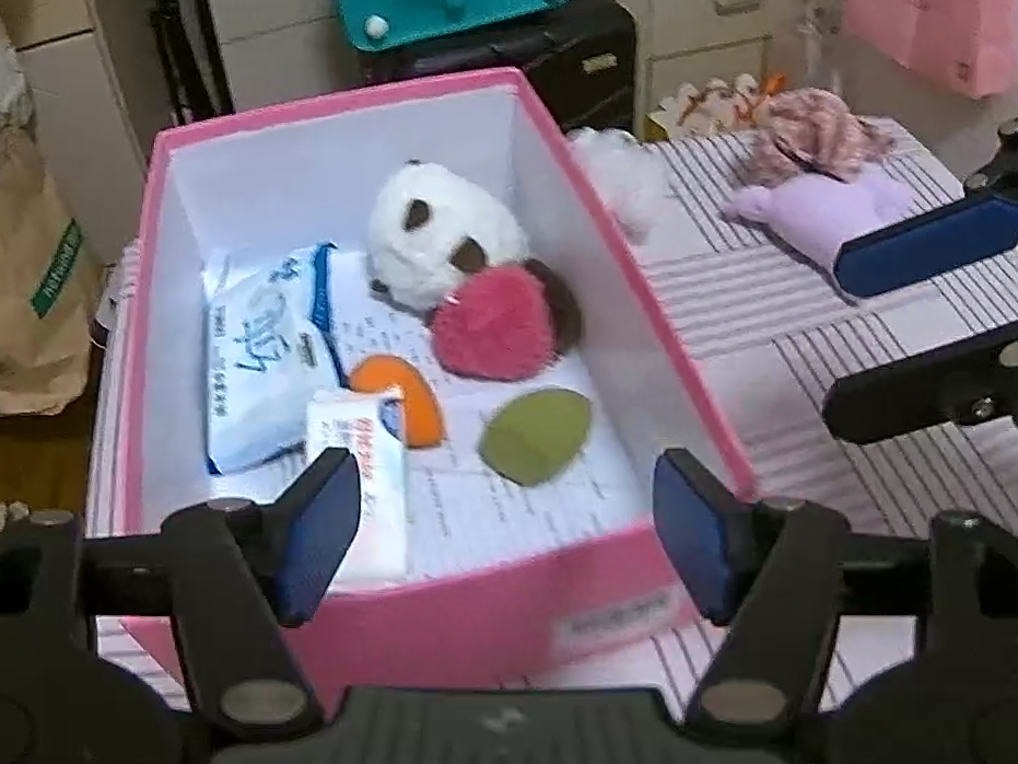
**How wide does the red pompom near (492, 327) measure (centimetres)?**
~5.8 centimetres.

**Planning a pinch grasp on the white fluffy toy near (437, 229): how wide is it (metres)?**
~0.074 metres.

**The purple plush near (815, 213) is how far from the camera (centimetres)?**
~45.6 centimetres.

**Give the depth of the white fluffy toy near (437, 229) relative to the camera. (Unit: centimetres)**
~40.6 centimetres.

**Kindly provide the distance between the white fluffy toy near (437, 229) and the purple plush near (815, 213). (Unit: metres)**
~0.223 metres.

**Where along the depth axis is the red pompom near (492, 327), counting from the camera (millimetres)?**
~385 millimetres.

